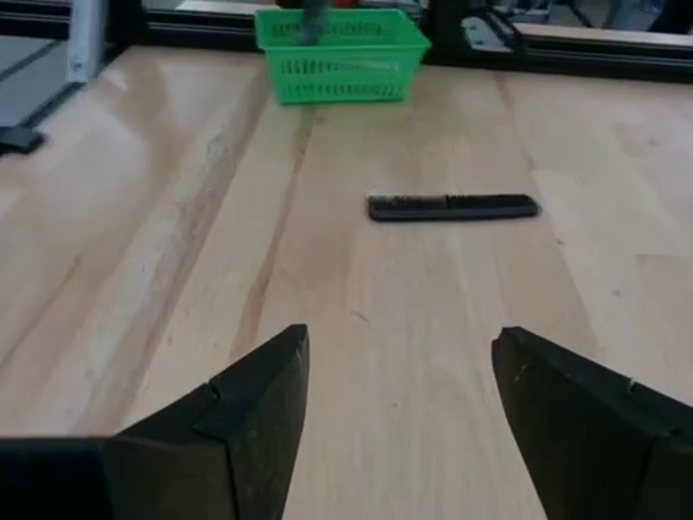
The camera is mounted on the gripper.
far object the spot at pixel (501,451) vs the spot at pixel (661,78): spot at pixel (661,78)
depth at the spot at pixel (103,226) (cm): 31.3
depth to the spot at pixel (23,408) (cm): 21.7
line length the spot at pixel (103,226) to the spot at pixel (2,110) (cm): 21.3
